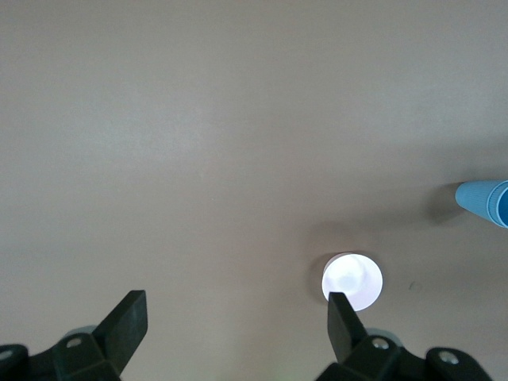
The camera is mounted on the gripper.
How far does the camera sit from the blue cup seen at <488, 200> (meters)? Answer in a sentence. The picture puts the blue cup seen at <488, 200> at a depth of 0.514 m.
